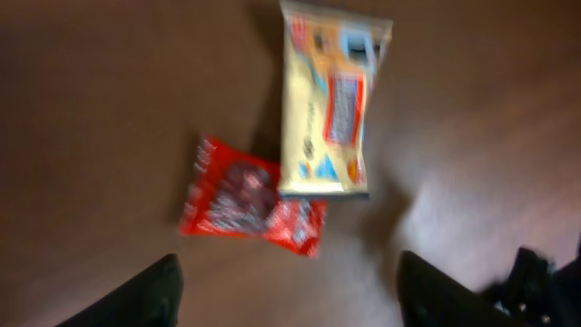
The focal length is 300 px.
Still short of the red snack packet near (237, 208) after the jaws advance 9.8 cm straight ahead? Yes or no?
yes
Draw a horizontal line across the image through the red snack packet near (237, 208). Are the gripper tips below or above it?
The gripper tips appear below the red snack packet near (237, 208) in the image.
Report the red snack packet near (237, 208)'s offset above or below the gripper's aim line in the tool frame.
Go 11.9 cm down.
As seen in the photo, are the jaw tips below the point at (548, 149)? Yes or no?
Yes.
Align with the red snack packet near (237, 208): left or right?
Left for the red snack packet near (237, 208).
